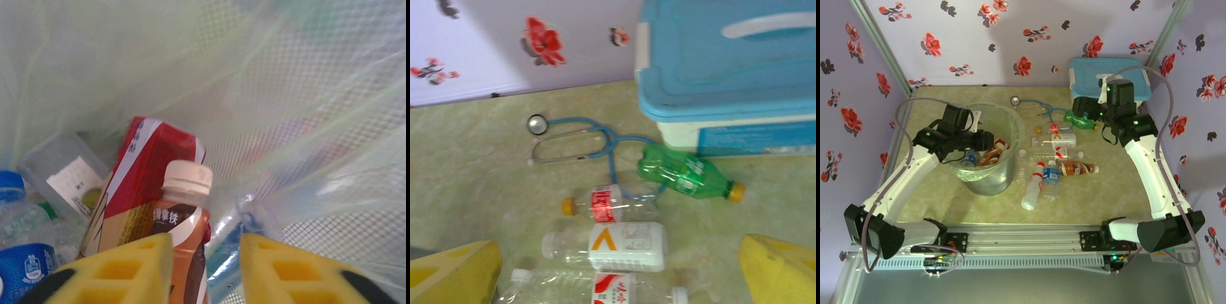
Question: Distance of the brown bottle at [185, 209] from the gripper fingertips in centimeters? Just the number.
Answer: 5.9

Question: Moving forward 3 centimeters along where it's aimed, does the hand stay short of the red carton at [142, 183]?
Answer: yes

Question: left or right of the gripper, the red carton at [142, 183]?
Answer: left

